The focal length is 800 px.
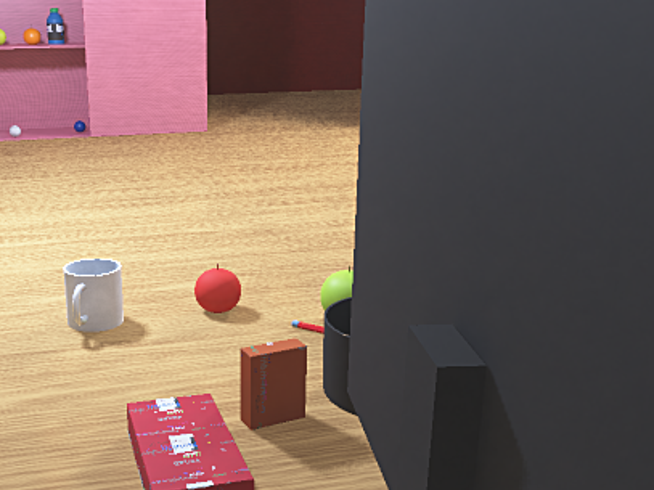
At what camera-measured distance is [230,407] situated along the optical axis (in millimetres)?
938

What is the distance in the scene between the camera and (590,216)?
0.316 metres

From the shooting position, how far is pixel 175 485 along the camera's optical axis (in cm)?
71.2

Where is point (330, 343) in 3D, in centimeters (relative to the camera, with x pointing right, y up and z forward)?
(0.3, -11.5, 94.7)

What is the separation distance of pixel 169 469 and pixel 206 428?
0.084 metres

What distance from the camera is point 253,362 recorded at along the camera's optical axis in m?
0.866

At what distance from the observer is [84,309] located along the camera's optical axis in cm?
112.2

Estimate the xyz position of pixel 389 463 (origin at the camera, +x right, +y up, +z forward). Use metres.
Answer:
(0.047, -0.167, 0.623)

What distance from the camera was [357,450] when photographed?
862mm

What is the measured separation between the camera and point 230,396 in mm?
965

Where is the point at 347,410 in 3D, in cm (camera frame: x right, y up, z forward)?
(2.3, -19.3, 94.1)

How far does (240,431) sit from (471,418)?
505 millimetres

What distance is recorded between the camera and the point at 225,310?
1.210 m

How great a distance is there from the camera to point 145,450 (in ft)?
2.513
